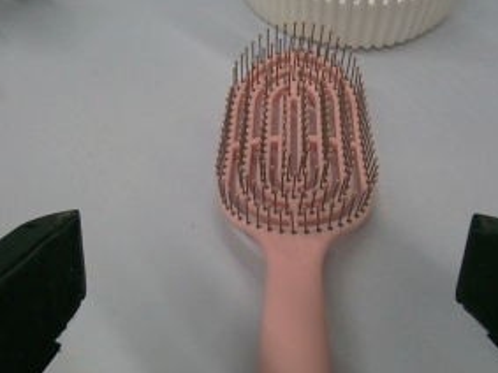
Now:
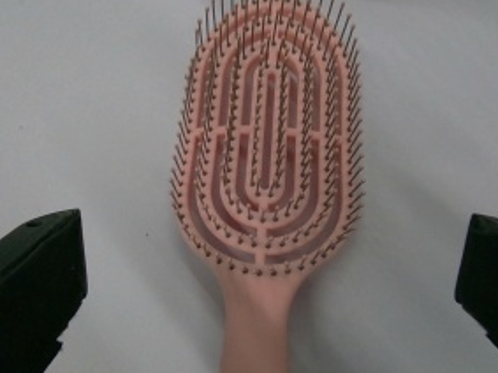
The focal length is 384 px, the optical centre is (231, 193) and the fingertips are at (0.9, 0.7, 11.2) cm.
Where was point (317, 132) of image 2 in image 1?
[335, 138]
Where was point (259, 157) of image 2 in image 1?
[288, 156]
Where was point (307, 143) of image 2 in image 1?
[327, 146]
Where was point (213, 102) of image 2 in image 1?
[247, 122]
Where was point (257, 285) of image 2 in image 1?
[292, 242]
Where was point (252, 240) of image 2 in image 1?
[286, 210]
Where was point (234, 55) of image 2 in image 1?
[263, 89]
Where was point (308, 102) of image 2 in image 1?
[326, 119]
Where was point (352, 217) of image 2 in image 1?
[371, 196]
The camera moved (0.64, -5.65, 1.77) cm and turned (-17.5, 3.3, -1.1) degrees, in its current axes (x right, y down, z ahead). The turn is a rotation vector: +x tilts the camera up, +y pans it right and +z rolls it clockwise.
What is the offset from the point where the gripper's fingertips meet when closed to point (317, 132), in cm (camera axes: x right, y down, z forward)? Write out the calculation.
In image 1: (335, 138)
Lens distortion: small
With the camera's turn undone = (335, 138) rotated by (17.5, -3.3, 1.1) degrees = (323, 13)
Disparity in y = 13 - 132 = -119 px
Pixels from centre = 13 - 193 = -180 px
Depth = (focal length · move down - pixels from centre · move ahead) / disparity = (384 · (-5.65) - (-180) · 1.77) / (-119) = (-2169.6 - (-318.6)) / (-119) = -1851 / (-119) = 15.6 cm
Right of the camera = (x - centre x) · depth / focal length = (317 - 231) · 15.6 / 384 = 3.5 cm
Down from the camera = (y - centre y) · depth / focal length = (132 - 193) · 15.6 / 384 = -2.5 cm
Offset = (right, down, depth) - fingertips = (3.5, -2.5, 15.6) - (0.9, 0.7, 11.2) = (2.6, -3.2, 4.4) cm
Between the fingers? no
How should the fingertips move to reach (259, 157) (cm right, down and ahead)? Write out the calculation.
In image 1: (288, 156)
Lens distortion: small
With the camera's turn undone = (288, 156) rotated by (17.5, -3.3, 1.1) degrees = (271, 32)
Disparity in y = 32 - 157 = -125 px
Pixels from centre = 32 - 193 = -161 px
Depth = (focal length · move down - pixels from centre · move ahead) / disparity = (384 · (-5.65) - (-161) · 1.77) / (-125) = (-2169.6 - (-284.97)) / (-125) = -1884.63 / (-125) = 15.1 cm
Right of the camera = (x - centre x) · depth / focal length = (259 - 231) · 15.1 / 384 = 1.1 cm
Down from the camera = (y - centre y) · depth / focal length = (157 - 193) · 15.1 / 384 = -1.4 cm
Offset = (right, down, depth) - fingertips = (1.1, -1.4, 15.1) - (0.9, 0.7, 11.2) = (0.2, -2.1, 3.9) cm
Between the fingers? no
